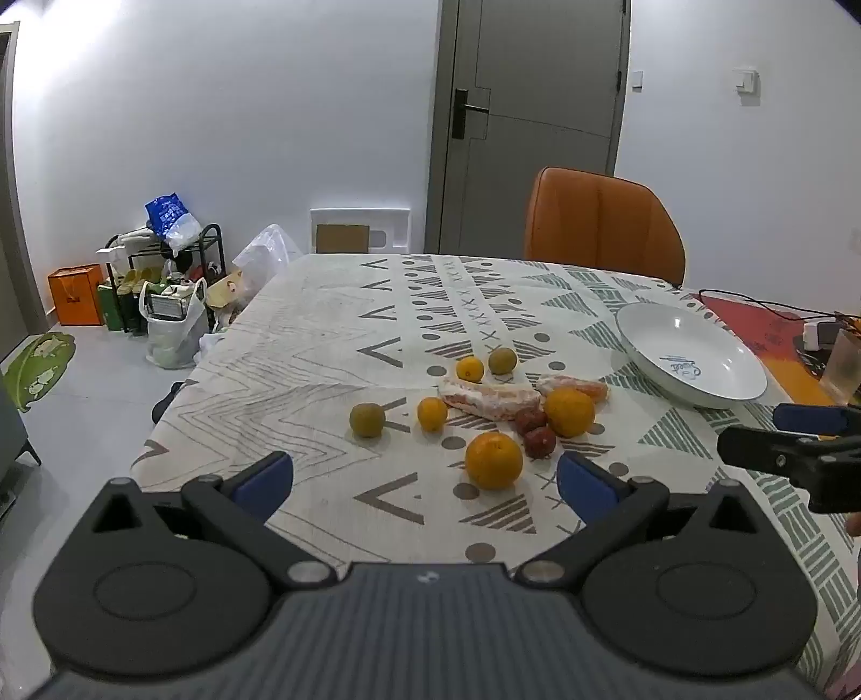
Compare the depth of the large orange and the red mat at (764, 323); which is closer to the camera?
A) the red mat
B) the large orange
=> B
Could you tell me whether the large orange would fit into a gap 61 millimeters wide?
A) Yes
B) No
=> A
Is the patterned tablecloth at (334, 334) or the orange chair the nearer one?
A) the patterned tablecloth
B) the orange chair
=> A
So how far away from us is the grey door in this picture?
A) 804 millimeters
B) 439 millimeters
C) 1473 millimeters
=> C
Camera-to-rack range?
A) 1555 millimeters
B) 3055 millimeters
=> A
